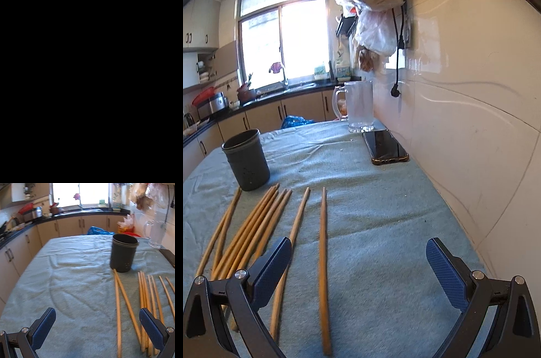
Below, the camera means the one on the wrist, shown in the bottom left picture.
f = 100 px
Q: Could you figure out which of the dark phone seen at (171, 258) and the dark grey cylindrical holder seen at (122, 253) is farther away?
[A] the dark grey cylindrical holder
[B] the dark phone
A: B
Q: Give an estimate of the distance between the dark phone seen at (171, 258) and the pale green cloth seen at (74, 285).
[A] 451 millimeters
[B] 903 millimeters
A: A
Q: Please report the distance between the lens and the pale green cloth seen at (74, 285).
[A] 87 millimeters
[B] 153 millimeters
[C] 267 millimeters
[D] 50 millimeters
A: C
Q: Check whether the distance from the camera to pixel (39, 296) exceeds 300 millimeters.
[A] Yes
[B] No
A: B
Q: Camera-wise, pixel (157, 259) or pixel (133, 304), which is closer?
[A] pixel (133, 304)
[B] pixel (157, 259)
A: A
